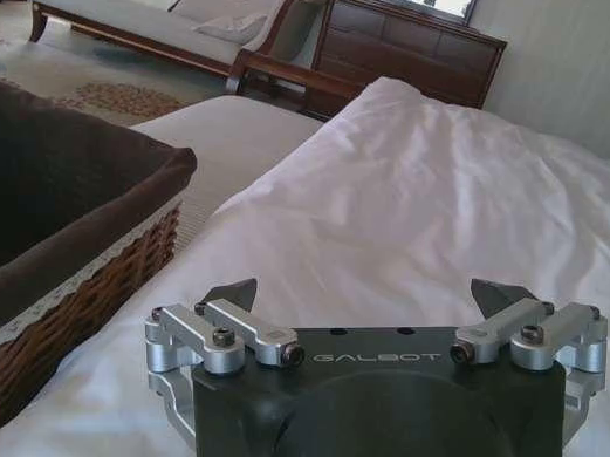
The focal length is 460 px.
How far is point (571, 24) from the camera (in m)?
3.111
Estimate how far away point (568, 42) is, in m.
3.151
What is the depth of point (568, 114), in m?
3.295
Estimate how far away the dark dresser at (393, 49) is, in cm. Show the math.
Real span ~ 112.9 cm
Edges: (321, 29), (492, 78)
Span in pixels = sqrt((492 - 321)**2 + (78 - 29)**2) = 178 px
Distance from the camera = focal length * real span / span in pixels = 460 * 112.9 / 178 = 291.8 cm
